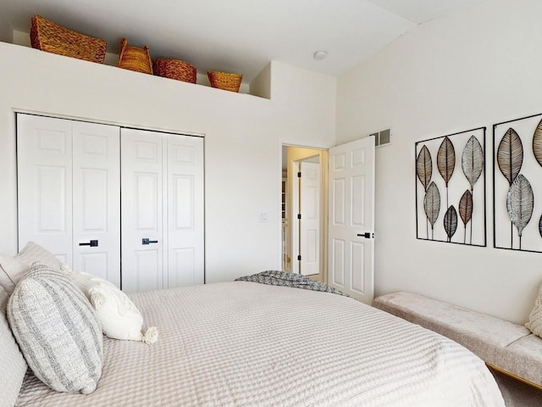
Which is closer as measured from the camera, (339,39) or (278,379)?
(278,379)

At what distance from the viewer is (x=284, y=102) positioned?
133 inches

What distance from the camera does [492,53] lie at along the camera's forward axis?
83.7 inches

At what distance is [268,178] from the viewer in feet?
10.8

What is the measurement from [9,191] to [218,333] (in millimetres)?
2226

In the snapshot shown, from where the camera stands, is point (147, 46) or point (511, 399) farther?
point (147, 46)

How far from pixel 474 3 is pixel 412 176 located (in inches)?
58.1

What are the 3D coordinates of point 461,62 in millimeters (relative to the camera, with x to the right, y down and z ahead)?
(1626, -1201, 2320)

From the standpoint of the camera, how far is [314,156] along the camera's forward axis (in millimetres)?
4641

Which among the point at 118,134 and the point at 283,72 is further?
the point at 283,72

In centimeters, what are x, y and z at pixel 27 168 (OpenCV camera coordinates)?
(-204, -29, 228)

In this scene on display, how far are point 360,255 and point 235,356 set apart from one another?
2420 millimetres

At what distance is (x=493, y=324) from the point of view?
1.94 m

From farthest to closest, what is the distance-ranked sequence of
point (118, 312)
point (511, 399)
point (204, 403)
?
point (511, 399) → point (118, 312) → point (204, 403)

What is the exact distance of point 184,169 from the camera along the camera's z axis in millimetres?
2916

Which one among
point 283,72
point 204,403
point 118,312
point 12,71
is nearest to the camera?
point 204,403

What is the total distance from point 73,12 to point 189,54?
107 cm

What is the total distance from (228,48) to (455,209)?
278 cm

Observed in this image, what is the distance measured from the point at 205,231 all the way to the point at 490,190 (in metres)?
2.61

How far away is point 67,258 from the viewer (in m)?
2.43

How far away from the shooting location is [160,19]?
250 cm

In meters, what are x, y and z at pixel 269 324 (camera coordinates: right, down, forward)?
(-0.01, 0.58, 1.31)

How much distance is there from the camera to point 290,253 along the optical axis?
5258mm
